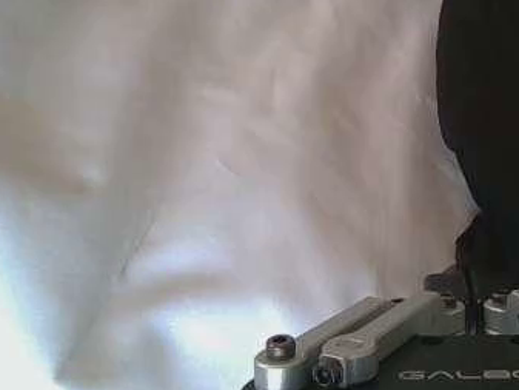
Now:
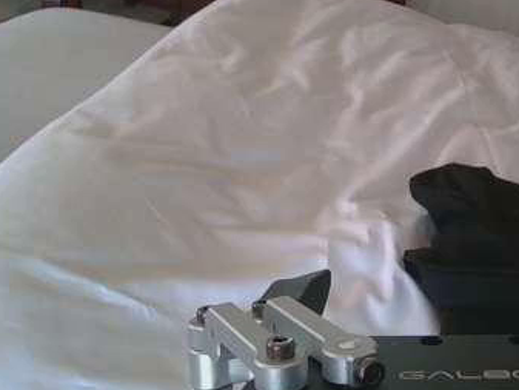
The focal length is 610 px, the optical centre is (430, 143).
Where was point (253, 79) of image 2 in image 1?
out of view
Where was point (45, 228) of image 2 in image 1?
out of view
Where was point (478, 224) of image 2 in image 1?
out of view
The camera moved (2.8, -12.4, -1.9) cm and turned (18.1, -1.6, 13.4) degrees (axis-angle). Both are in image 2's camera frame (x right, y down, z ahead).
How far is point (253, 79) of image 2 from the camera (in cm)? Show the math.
Same point in image 1: out of view, so can't triangulate
Estimated depth ≈ 80.5 cm
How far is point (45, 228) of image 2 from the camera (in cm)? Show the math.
Same point in image 1: out of view, so can't triangulate
Estimated depth ≈ 38.3 cm
